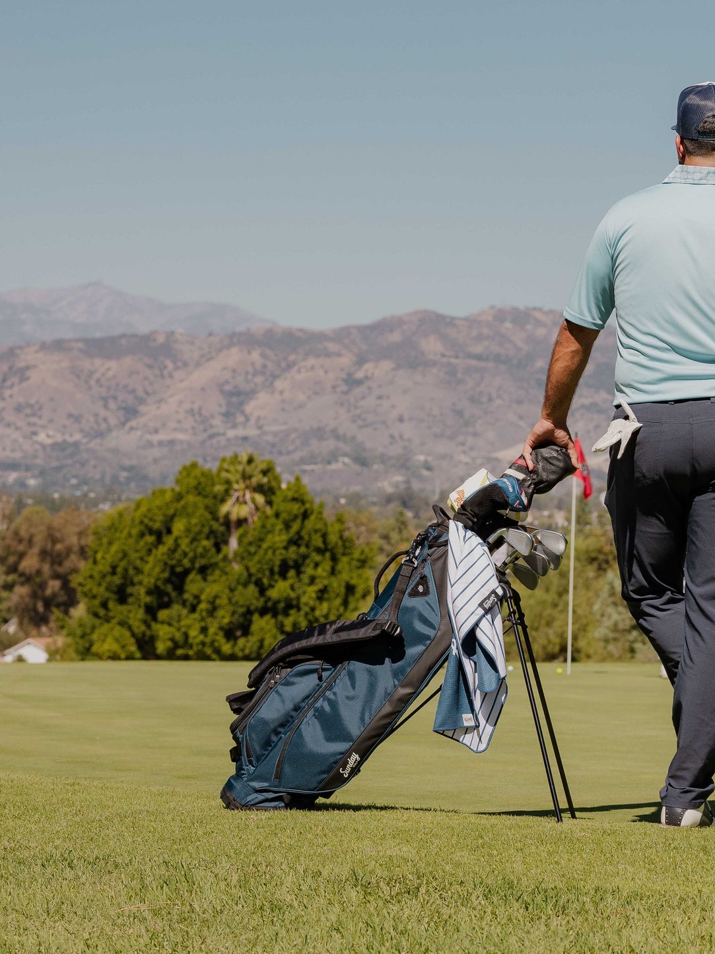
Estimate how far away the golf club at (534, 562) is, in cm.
436.7
